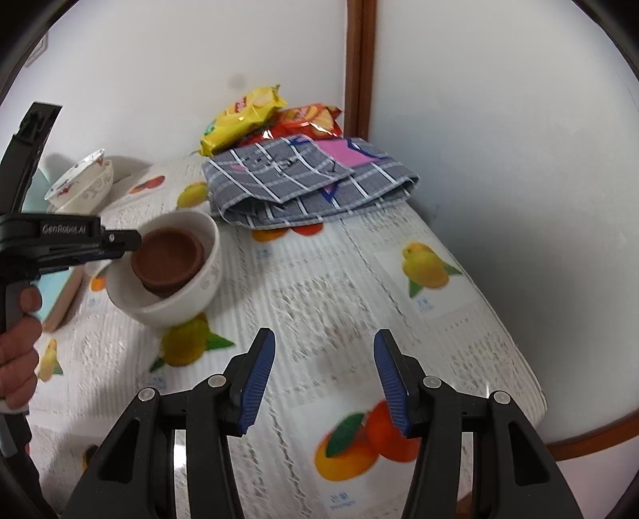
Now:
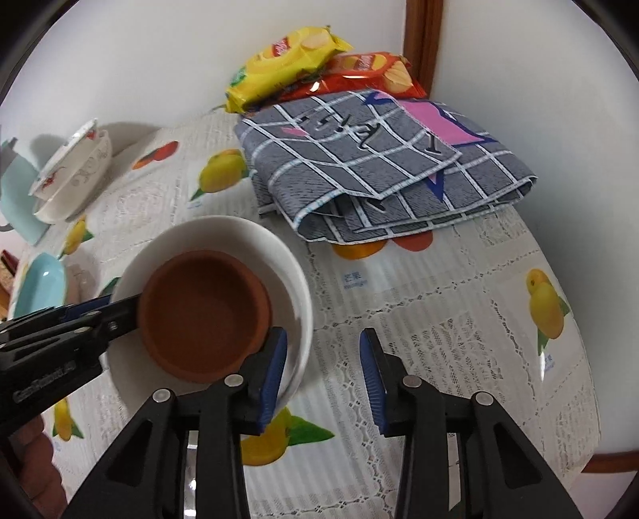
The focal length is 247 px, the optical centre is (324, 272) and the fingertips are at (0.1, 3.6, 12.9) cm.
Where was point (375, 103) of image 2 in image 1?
[296, 144]
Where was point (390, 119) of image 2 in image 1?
[306, 154]
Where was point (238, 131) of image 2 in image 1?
[204, 168]
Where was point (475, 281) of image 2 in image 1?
[353, 251]
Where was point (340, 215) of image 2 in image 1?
[257, 214]
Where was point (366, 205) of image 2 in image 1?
[273, 207]
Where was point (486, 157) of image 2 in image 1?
[375, 170]
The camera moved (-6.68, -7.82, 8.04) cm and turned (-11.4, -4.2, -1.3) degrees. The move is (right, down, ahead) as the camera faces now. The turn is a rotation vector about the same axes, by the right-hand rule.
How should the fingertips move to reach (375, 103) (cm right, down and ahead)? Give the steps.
Same point in image 1: (296, 144)
Lens distortion: too large to triangulate
Depth by eye ≈ 20.8 cm
Right of the camera ≈ 5.3 cm
Down from the camera ≈ -17.5 cm
Offset = (right, down, depth) - fingertips = (5.3, -17.5, 20.8) - (0.1, 3.6, 12.9) = (5.2, -21.1, 7.9) cm
Would the fingertips close on that exact spot? no
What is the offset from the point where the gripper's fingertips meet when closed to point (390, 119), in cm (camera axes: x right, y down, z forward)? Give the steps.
Same point in image 1: (306, 154)
Lens distortion: too large to triangulate
Depth by eye ≈ 20.8 cm
Right of the camera ≈ 6.7 cm
Down from the camera ≈ -15.5 cm
Offset = (right, down, depth) - fingertips = (6.7, -15.5, 20.8) - (0.1, 3.6, 12.9) = (6.6, -19.1, 7.9) cm
Would the fingertips close on that exact spot? no
